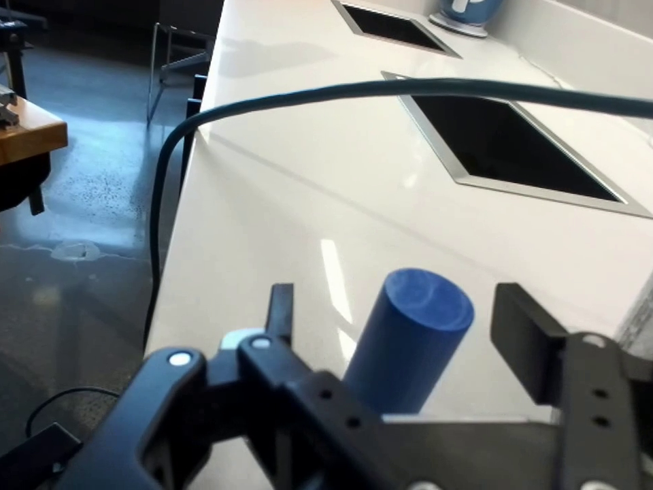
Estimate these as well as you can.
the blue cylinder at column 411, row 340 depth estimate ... 0.14 meters.
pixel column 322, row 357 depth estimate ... 0.20 meters.
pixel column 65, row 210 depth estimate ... 1.48 meters.
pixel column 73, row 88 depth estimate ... 2.18 meters.
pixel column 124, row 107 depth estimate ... 2.15 meters.
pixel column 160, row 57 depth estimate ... 2.54 meters.
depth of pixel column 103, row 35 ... 2.83 meters.
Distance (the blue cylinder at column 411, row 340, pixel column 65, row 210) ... 1.58 meters.
